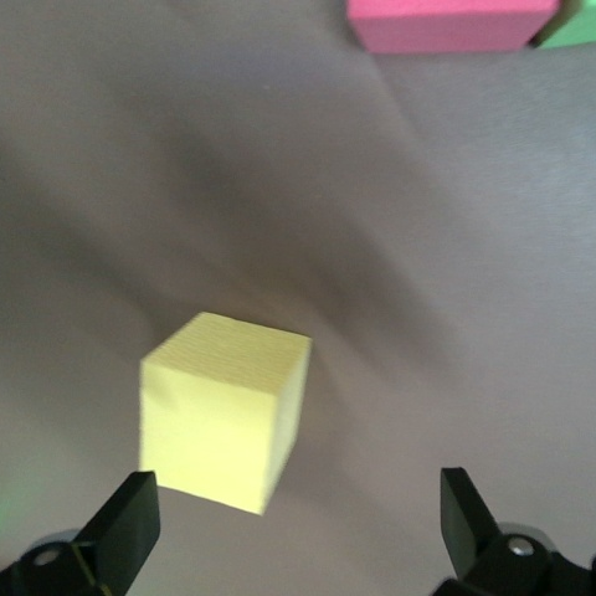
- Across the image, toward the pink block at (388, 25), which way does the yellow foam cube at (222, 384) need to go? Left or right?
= right
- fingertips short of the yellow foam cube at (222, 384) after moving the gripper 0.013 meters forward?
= yes
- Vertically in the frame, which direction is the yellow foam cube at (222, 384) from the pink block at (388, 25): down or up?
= down
